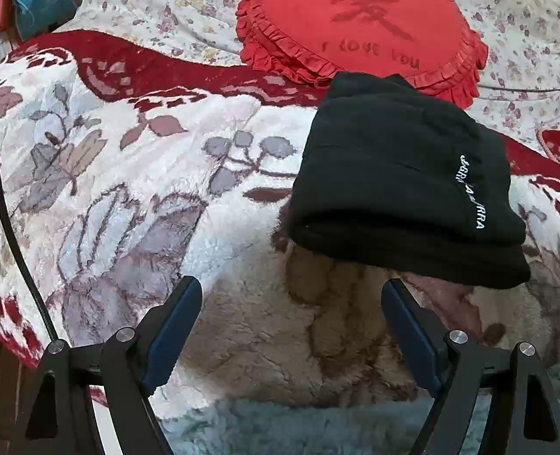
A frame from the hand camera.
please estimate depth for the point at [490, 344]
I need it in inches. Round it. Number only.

5

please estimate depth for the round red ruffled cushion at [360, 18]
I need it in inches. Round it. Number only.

10

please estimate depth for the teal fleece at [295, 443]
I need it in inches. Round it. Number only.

4

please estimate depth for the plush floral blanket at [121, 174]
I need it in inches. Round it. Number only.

8

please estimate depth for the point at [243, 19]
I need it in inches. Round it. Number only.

14

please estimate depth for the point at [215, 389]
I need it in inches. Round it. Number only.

5

